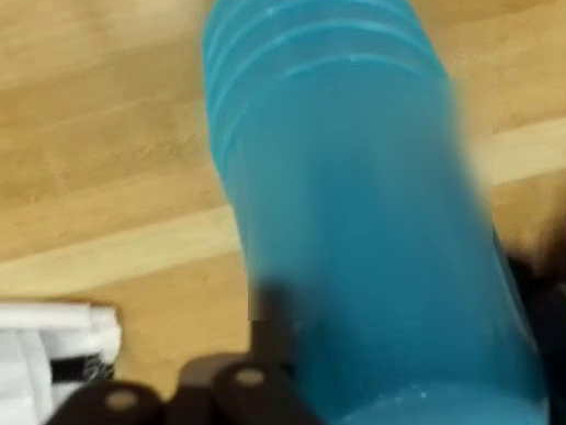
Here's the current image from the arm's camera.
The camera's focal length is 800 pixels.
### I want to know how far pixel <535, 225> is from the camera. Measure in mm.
369 mm

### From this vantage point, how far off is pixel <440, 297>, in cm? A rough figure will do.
16 cm

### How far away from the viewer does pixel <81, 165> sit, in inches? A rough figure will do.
13 in

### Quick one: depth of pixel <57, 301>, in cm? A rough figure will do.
37 cm

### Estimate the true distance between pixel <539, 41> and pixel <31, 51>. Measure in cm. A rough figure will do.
19 cm

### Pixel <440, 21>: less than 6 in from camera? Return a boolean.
false

